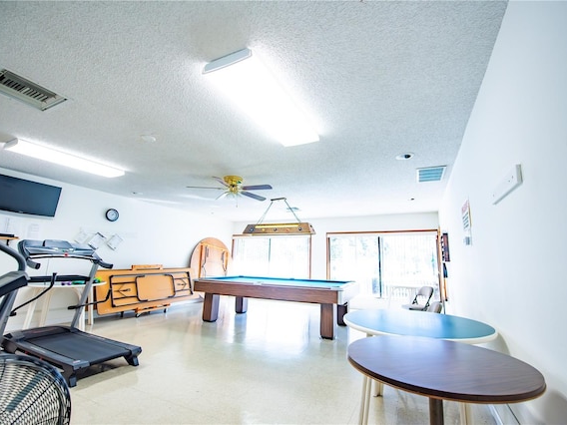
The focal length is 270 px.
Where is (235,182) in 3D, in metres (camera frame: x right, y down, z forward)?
(-0.75, -0.48, 4.25)

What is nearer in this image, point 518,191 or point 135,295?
point 518,191

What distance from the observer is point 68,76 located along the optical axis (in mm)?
2073

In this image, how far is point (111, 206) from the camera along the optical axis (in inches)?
227

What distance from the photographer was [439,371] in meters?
1.01

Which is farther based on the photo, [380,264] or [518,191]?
[380,264]

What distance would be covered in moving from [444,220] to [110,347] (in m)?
5.58

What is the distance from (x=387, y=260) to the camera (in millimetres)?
7015

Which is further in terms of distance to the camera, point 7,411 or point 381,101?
point 381,101

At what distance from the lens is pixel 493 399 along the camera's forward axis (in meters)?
0.81

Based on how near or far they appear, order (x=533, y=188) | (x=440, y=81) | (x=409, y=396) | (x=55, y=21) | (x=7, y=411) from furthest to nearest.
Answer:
(x=409, y=396) → (x=440, y=81) → (x=55, y=21) → (x=533, y=188) → (x=7, y=411)

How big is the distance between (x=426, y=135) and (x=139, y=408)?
353 centimetres

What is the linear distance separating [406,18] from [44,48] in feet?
7.42

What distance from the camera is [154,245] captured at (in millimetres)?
6610

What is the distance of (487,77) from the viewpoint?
1.78 metres

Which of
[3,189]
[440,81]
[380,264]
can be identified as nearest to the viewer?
[440,81]

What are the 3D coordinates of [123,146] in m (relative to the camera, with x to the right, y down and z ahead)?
(-1.91, -0.80, 3.29)

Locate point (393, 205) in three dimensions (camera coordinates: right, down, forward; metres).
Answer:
(2.50, -0.17, 5.94)

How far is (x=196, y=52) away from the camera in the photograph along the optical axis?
69.4 inches

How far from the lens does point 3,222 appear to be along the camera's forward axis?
433cm

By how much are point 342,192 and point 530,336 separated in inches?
150

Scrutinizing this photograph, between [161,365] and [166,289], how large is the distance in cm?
336

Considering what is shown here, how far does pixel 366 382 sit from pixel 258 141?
2.44 metres
